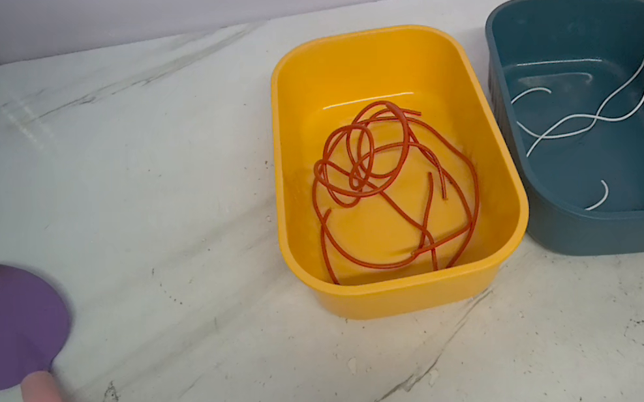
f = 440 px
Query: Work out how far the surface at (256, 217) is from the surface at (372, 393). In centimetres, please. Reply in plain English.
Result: The actual distance between the surface at (256, 217) and the surface at (372, 393) is close to 17.4 cm.
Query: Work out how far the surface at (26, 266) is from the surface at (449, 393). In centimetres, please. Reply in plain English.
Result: The actual distance between the surface at (26, 266) and the surface at (449, 393) is close to 34.9 cm.
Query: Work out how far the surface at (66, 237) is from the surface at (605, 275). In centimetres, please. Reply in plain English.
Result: The actual distance between the surface at (66, 237) and the surface at (605, 275) is close to 43.6 cm.
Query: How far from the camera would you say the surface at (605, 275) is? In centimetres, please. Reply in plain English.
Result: The surface at (605, 275) has a depth from the camera of 29.3 cm.
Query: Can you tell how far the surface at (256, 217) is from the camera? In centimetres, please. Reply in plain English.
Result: Looking through the camera, the surface at (256, 217) is about 38.9 cm away.
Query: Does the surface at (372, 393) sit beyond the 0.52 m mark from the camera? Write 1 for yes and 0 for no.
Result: 0
